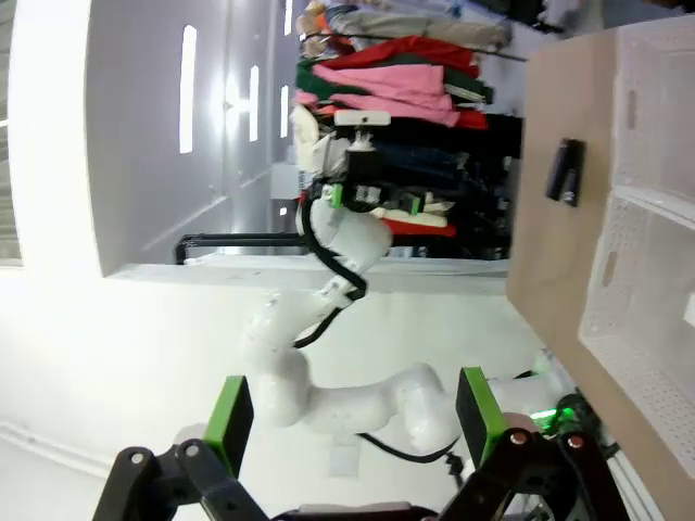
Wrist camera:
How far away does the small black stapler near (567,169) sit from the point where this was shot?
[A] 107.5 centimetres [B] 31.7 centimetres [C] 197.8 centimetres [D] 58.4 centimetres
[D]
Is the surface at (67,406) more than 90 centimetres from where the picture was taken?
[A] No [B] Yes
[B]
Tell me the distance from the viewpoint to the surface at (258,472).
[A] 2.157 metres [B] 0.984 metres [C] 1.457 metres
[A]
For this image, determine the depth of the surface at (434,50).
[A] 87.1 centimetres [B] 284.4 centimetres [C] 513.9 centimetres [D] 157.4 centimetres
[D]
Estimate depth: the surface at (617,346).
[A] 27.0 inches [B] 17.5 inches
[B]
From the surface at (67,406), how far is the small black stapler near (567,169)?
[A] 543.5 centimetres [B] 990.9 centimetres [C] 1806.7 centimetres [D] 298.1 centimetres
[D]
